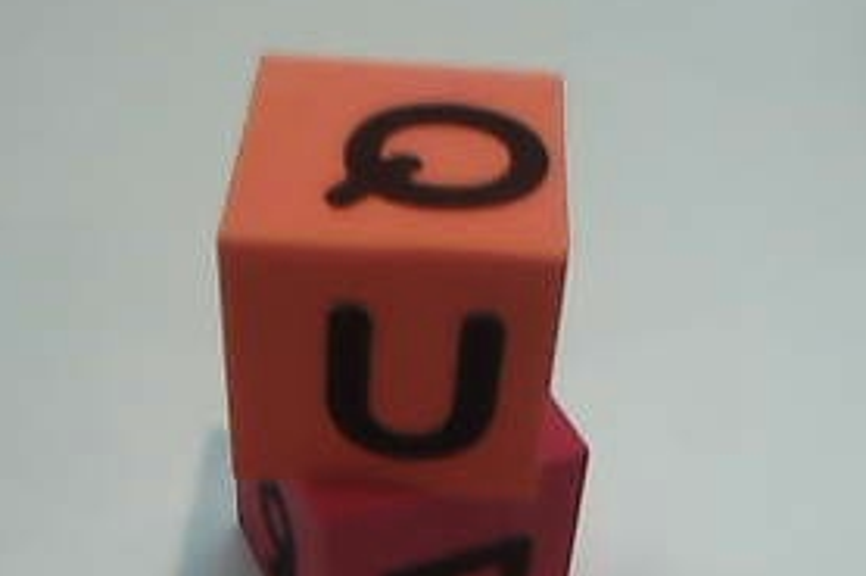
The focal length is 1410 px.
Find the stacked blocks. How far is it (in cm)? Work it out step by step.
Pixel: (400, 384)
Endpoints: (225, 386), (551, 365)
Span in pixels = sqrt((551 - 225)**2 + (386 - 365)**2) = 327 px
Actual span ~ 5.3 cm
Depth = focal length * actual span / span in pixels = 1410 * 5.3 / 327 = 22.9 cm
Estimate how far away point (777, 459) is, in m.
0.32
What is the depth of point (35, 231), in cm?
37.4
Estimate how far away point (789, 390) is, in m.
0.34
